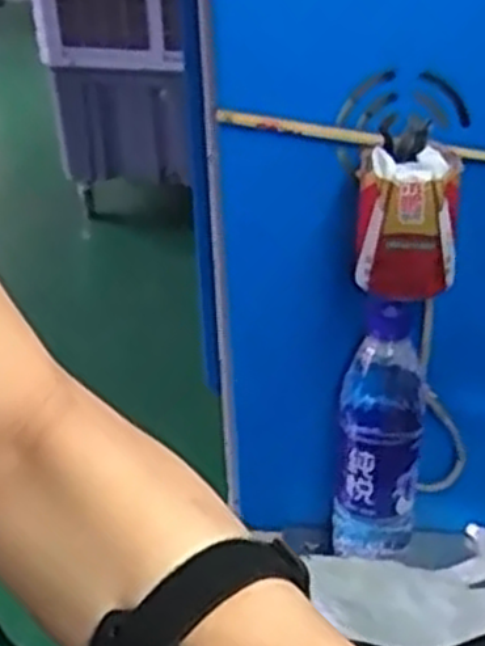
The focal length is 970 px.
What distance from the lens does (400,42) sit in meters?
0.816

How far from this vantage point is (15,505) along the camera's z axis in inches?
13.59

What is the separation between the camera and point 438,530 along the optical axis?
799 mm

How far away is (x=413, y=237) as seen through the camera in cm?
61.1

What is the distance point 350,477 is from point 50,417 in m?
0.400

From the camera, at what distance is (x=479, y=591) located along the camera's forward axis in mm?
716

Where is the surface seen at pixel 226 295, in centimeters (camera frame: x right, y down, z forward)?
(-1.2, -2.0, 74.8)

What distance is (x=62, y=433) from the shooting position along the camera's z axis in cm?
35.4

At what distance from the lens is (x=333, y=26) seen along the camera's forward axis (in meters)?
0.865

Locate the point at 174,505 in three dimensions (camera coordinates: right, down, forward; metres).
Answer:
(-0.023, 0.063, 0.335)

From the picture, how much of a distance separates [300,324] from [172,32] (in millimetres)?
2311

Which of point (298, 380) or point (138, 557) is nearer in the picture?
point (138, 557)

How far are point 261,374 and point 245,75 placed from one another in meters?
0.315

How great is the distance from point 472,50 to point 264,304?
0.263 metres

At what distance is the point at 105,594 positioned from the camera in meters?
0.321

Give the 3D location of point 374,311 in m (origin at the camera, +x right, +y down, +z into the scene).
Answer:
(0.094, -0.008, 0.682)

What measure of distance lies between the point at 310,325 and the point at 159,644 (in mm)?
436

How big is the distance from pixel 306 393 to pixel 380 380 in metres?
0.062

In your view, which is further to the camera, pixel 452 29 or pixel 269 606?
pixel 452 29

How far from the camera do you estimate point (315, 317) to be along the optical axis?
2.353ft
